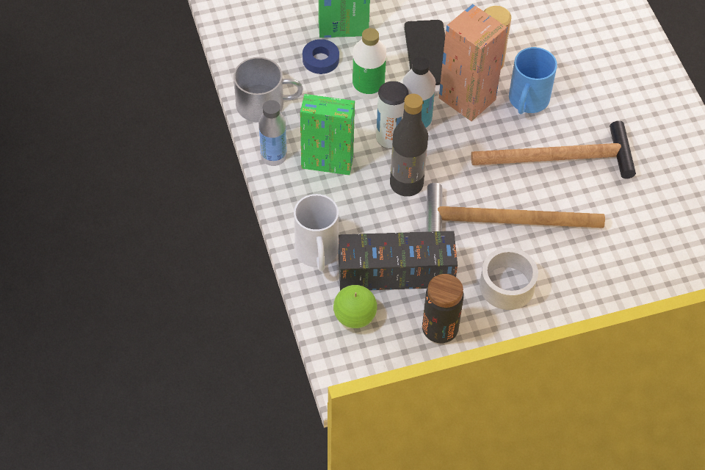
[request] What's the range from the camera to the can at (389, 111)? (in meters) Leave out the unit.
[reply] 2.49
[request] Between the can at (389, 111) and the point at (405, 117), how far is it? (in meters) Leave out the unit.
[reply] 0.12
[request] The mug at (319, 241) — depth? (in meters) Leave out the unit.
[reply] 2.36
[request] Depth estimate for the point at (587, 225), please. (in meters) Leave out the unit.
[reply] 2.48
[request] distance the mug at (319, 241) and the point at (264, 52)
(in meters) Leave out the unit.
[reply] 0.51
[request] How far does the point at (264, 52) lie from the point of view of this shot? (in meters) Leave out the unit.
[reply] 2.70
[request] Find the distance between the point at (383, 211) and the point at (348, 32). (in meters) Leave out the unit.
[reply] 0.40
